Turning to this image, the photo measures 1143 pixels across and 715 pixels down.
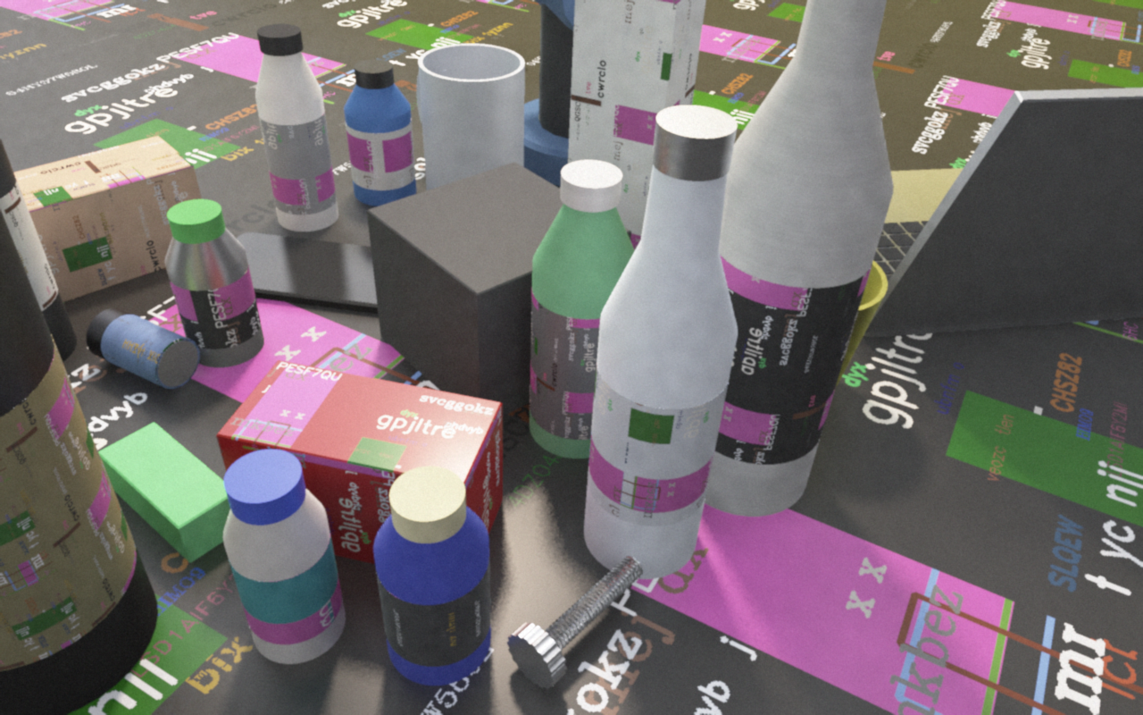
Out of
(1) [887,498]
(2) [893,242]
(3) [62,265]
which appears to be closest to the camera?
(1) [887,498]

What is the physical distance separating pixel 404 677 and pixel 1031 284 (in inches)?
18.49

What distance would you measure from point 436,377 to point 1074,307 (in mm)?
450

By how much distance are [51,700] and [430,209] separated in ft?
1.041

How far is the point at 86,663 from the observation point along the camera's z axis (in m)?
0.370

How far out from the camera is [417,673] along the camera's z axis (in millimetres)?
391

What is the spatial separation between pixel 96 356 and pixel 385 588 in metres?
0.320

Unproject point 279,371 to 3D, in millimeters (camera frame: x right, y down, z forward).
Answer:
(-149, 7, 451)

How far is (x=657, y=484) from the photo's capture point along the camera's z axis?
15.90 inches

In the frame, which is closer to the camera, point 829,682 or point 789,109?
point 789,109

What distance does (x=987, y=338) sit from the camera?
62.4 centimetres

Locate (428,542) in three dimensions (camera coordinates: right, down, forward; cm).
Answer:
(-5.7, 7.3, 34.9)

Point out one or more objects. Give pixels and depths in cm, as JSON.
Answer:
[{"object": "bottle", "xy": [664, 357], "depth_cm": 36.0}]

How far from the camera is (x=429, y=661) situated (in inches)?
15.09

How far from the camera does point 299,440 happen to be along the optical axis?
1.353 feet

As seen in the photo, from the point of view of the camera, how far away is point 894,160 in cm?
85.0

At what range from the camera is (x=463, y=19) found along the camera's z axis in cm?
112.7

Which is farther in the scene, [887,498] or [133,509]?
[887,498]
